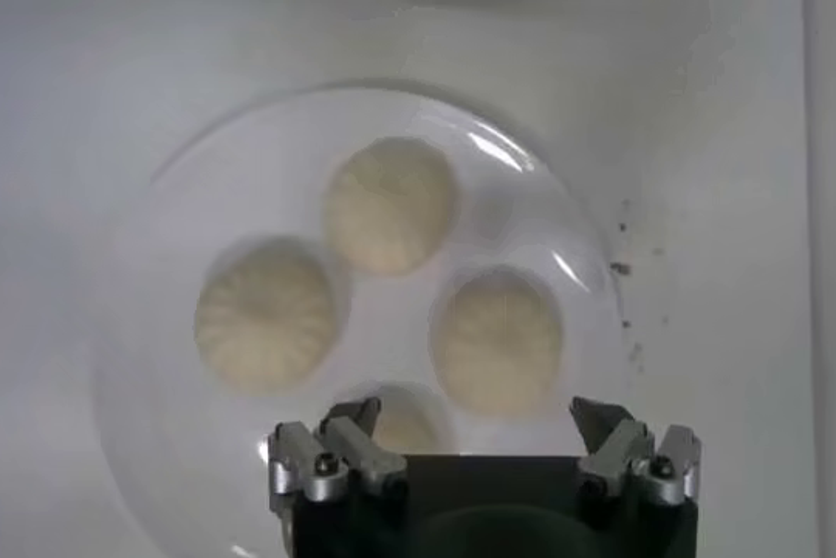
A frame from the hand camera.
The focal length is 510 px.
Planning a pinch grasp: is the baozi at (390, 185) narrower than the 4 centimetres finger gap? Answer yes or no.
no
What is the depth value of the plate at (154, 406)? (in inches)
around 11.3 inches
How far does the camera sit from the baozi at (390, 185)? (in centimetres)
around 31.1 centimetres
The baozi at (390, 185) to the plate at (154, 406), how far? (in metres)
around 0.188 metres
